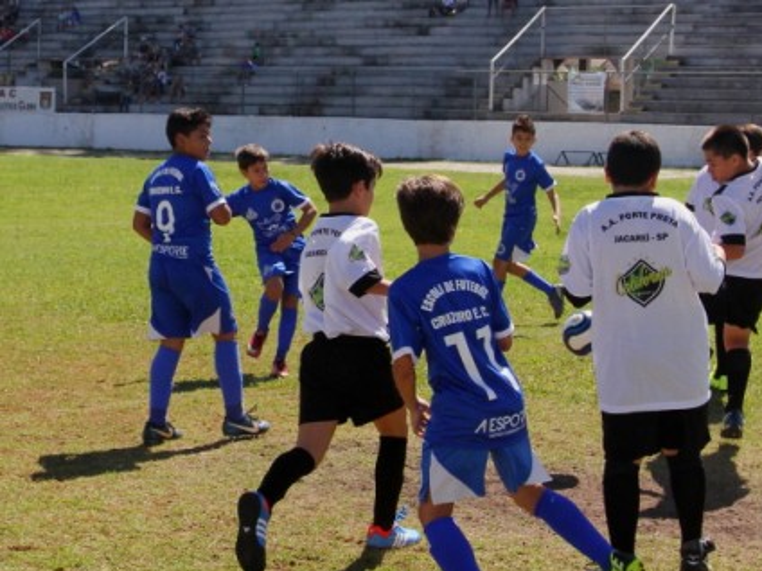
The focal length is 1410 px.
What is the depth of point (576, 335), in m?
6.426
